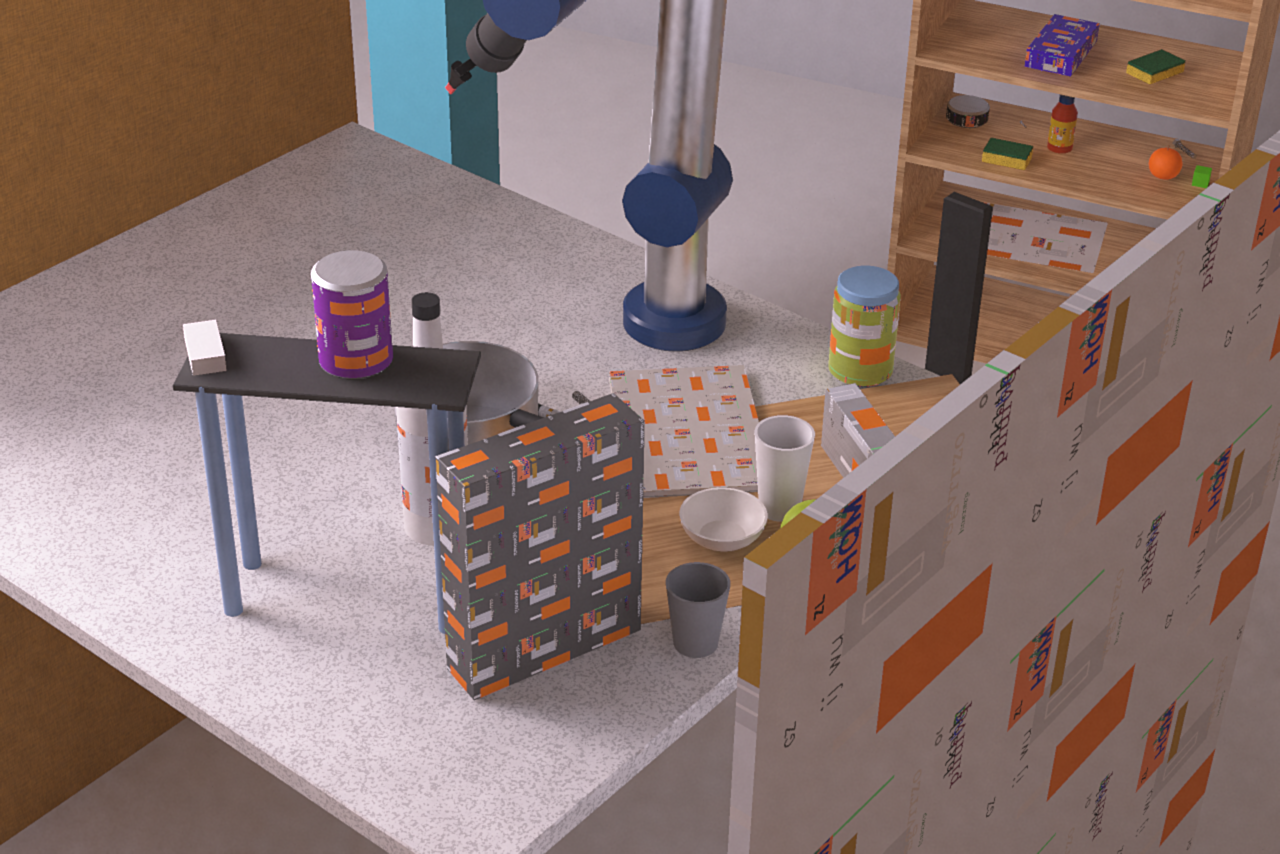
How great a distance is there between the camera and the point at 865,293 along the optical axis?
8.341 feet

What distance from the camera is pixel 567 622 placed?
216.4 centimetres

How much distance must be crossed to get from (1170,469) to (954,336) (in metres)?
1.83

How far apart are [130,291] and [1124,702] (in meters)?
1.39

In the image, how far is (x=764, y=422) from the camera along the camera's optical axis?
2.37m

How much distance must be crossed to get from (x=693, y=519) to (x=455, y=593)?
37.8cm

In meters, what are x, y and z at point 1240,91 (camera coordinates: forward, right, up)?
(3.754, 1.075, 0.600)

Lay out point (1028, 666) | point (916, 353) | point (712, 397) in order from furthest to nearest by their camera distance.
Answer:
1. point (916, 353)
2. point (712, 397)
3. point (1028, 666)

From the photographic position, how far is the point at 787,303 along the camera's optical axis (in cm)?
447.0

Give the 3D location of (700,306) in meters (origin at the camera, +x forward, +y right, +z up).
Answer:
(2.688, 0.078, 0.154)

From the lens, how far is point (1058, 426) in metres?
1.78

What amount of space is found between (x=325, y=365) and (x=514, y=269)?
2.549 feet

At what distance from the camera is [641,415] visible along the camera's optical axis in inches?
100.10

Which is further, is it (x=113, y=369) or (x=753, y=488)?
(x=113, y=369)

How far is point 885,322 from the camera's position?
2560mm

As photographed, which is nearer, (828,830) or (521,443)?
(828,830)

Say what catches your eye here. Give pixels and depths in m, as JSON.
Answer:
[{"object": "book", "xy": [693, 427], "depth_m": 2.524}, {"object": "box", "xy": [541, 543], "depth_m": 2.082}]

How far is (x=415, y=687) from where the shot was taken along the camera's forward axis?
2161mm
